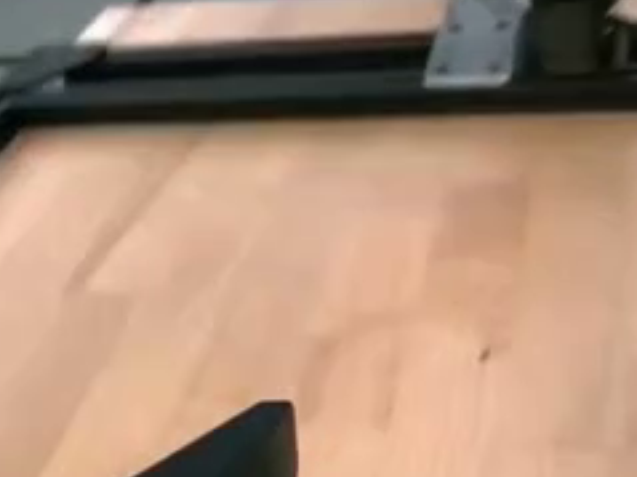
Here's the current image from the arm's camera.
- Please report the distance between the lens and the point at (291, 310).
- 16.2 in
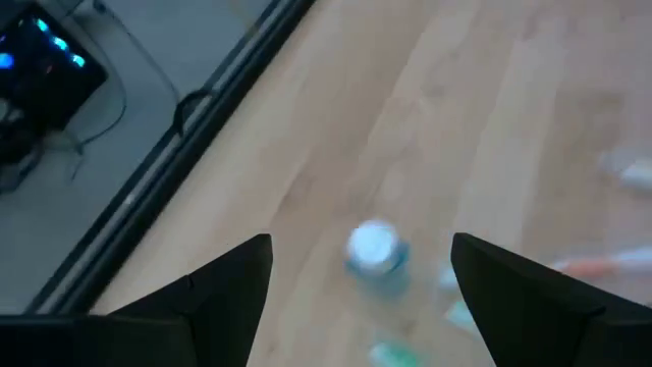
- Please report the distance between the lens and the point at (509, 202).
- 9.9 in
